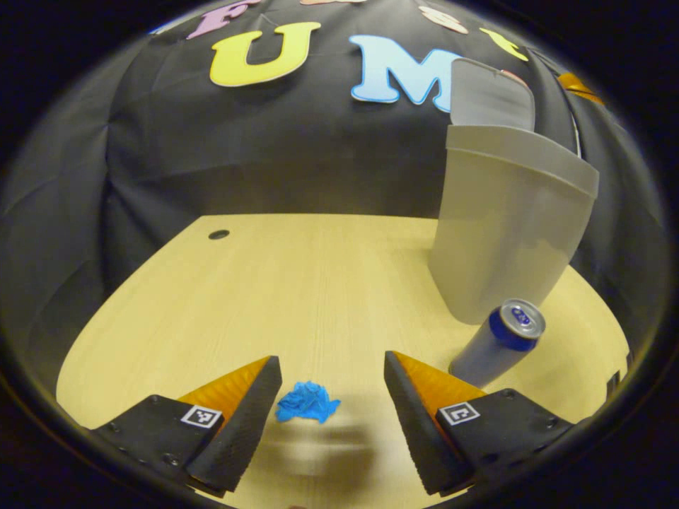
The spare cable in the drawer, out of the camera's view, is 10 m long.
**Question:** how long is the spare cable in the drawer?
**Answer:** 10 m

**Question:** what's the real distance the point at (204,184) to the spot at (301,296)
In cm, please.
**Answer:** 54.4 cm.

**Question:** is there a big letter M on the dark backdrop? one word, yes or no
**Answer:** Yes

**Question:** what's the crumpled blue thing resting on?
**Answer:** It's resting on the light wooden table.

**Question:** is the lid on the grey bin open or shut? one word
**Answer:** Open

